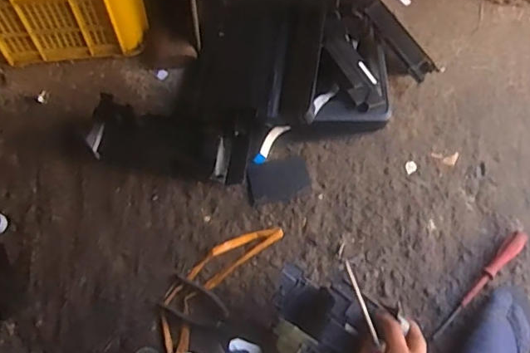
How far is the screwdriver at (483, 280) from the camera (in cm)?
101.4
